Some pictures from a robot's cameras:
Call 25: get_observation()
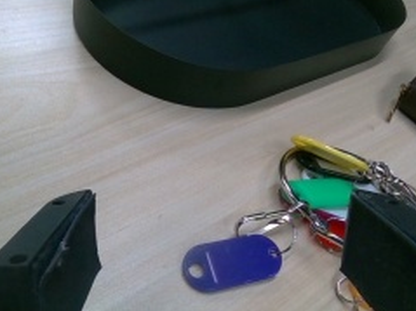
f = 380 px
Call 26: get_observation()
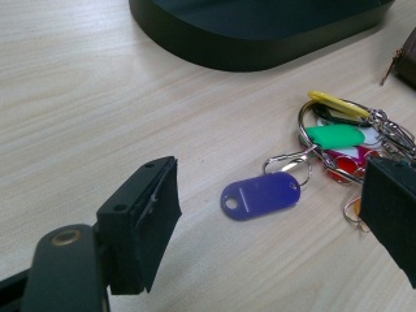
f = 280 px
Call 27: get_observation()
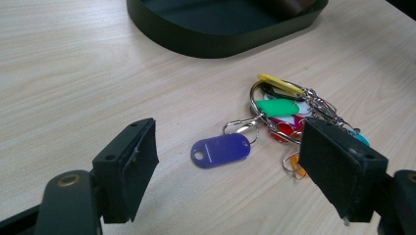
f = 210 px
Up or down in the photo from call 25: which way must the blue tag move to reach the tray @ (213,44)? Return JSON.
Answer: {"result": "up"}
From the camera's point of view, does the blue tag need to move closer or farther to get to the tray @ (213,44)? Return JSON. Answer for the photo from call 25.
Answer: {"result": "farther"}
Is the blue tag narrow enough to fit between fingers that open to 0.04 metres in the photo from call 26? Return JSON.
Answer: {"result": true}
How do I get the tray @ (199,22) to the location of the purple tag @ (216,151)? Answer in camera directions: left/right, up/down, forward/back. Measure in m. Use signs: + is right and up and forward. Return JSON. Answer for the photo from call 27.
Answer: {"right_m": 0.016, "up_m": -0.134, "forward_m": -0.082}
